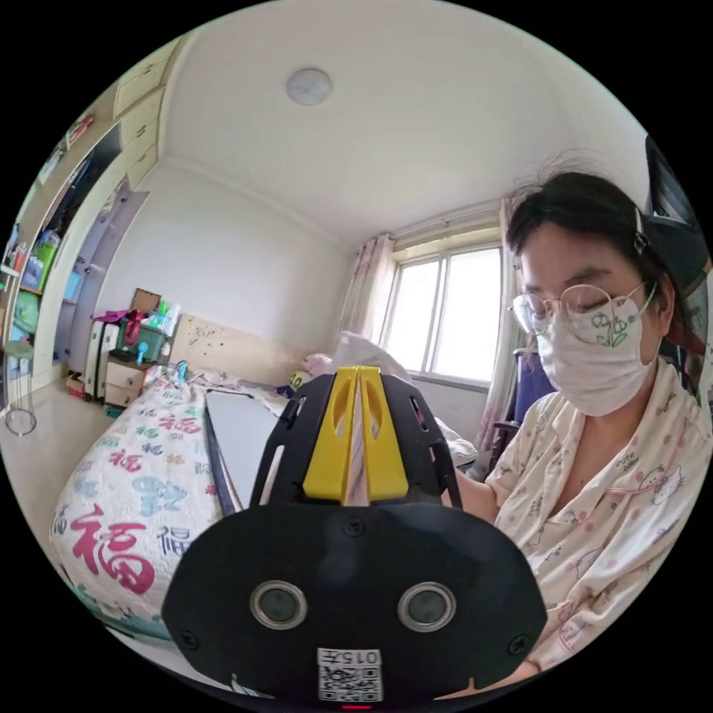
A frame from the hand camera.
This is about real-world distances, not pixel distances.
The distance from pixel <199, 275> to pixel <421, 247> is four hundred sixteen centimetres.
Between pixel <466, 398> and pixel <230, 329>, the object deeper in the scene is pixel <230, 329>.
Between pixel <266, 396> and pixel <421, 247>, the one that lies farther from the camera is pixel <421, 247>.
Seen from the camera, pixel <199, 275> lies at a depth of two hundred seventy-six centimetres.
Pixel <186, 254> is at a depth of two hundred fifty-three centimetres.
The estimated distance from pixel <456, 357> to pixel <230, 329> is three hundred seventy-six centimetres.
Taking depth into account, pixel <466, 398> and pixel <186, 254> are four hundred eighty-nine centimetres apart.
